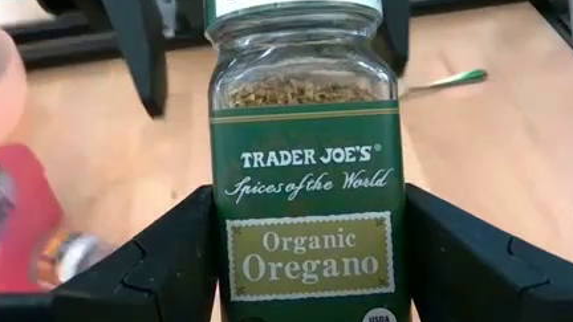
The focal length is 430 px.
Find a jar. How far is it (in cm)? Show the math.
Position in the image: (305, 131)
Endpoints: (212, 161), (401, 151)
Size in pixels = sqrt((401 - 212)**2 + (161 - 151)**2) = 189 px
True size ~ 3.9 cm
Depth = focal length * true size / size in pixels = 430 * 3.9 / 189 = 8.9 cm
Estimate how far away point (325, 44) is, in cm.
8.8
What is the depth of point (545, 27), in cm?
43.6
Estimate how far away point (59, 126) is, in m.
0.42
